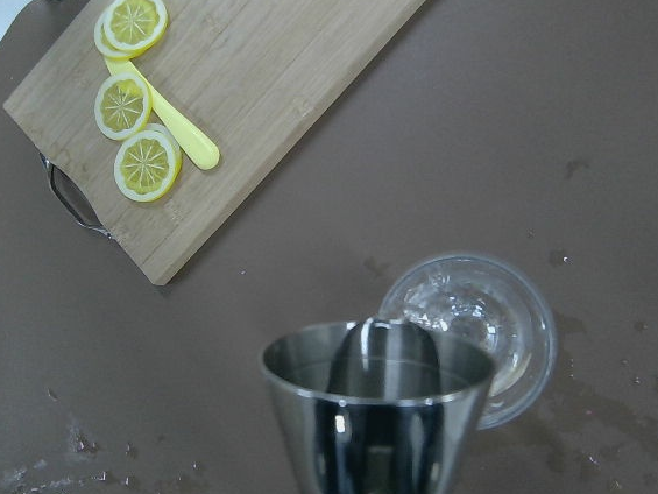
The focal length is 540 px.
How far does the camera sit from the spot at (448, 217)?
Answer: Roughly 39.6 cm.
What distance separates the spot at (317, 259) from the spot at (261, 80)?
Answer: They're about 14.9 cm apart.
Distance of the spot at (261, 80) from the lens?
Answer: It's about 43.1 cm away.
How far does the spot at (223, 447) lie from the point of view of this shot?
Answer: 42.1 cm from the camera.
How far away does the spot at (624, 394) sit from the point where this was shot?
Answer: It's 35.3 cm away.
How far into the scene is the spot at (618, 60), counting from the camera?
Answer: The camera is 37.8 cm from the spot at (618, 60).
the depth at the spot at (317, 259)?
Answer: Depth: 41.8 cm.
